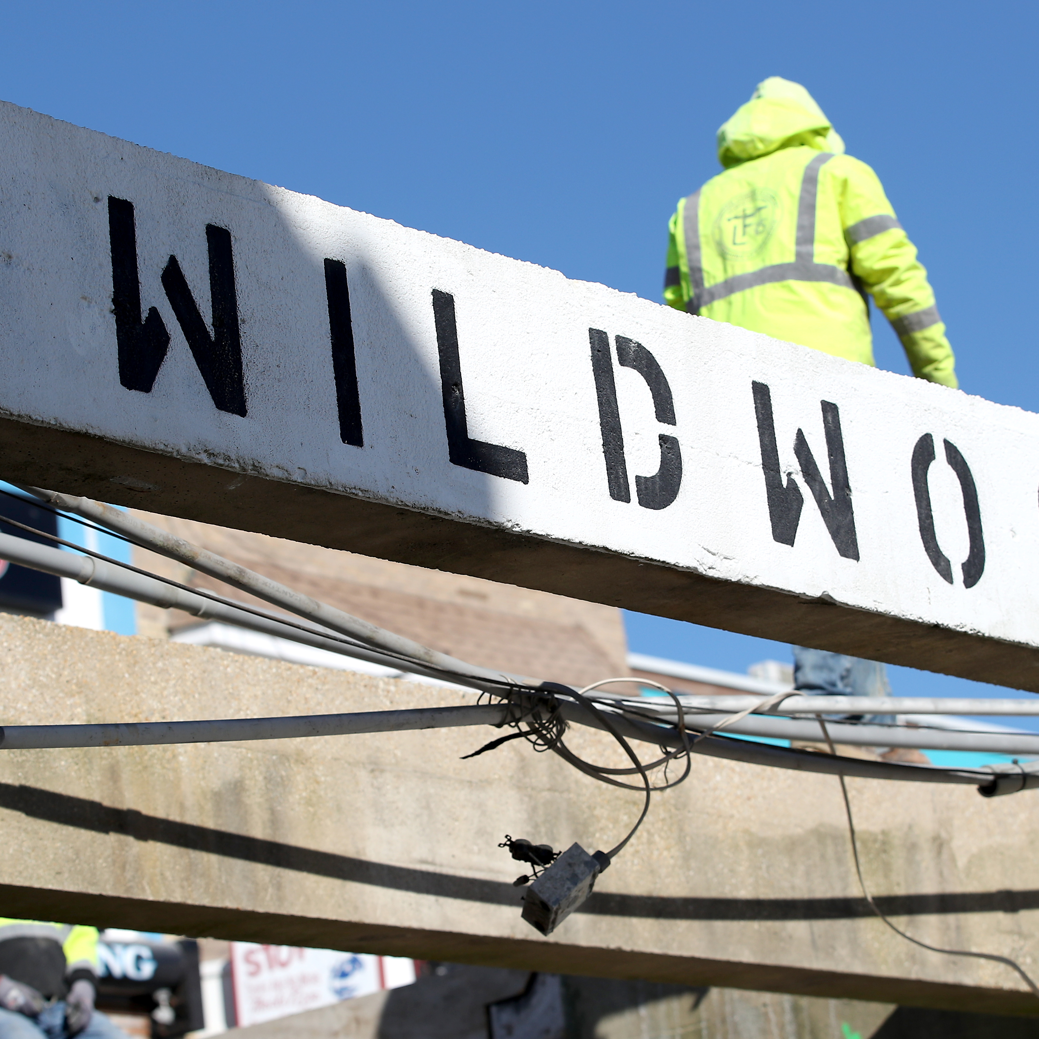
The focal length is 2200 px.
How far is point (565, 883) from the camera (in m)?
5.527
